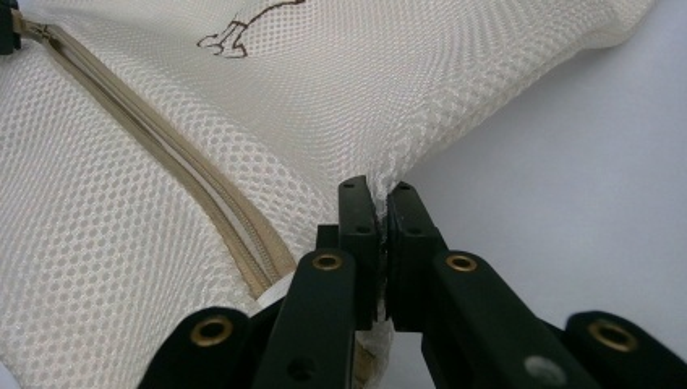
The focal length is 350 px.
Where along the depth axis is point <132, 151>, counting from the camera in cm? Number only.
Answer:
12.8
Estimate the distance from the camera to point <292, 106>. Report lengths in cm. Number only.
Answer:
18.0
Compute the norm of the vector from point <292, 106> to point <55, 274>. Report lengths in cm. Number only.
Answer:
11.9
What's the distance to point <106, 315> from the camera position in cm? Number only.
Answer:
9.9
